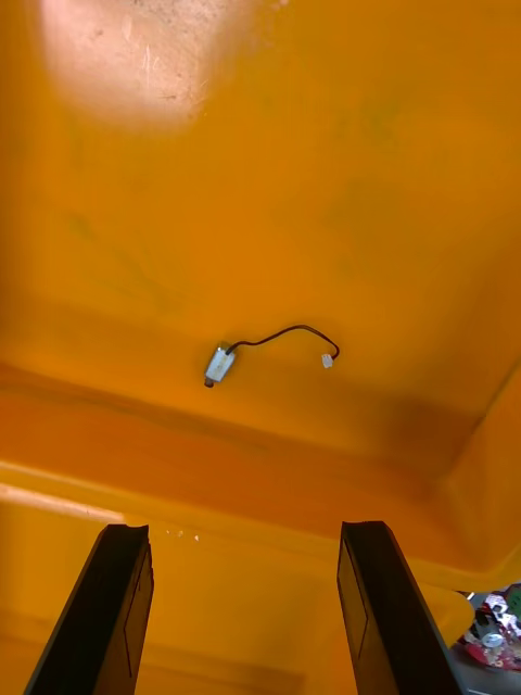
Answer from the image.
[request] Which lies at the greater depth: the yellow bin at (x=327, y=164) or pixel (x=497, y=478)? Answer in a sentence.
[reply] It's pixel (x=497, y=478).
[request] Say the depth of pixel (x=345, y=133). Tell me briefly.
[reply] 19.3 cm from the camera.
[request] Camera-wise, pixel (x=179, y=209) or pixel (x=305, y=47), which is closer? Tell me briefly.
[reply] Looks like pixel (x=305, y=47).
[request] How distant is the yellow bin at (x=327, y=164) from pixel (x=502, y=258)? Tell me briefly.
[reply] Close to 10.1 cm.
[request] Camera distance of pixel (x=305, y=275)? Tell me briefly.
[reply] Approximately 22.4 cm.
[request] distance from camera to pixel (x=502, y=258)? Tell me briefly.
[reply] Estimated at 21.4 cm.
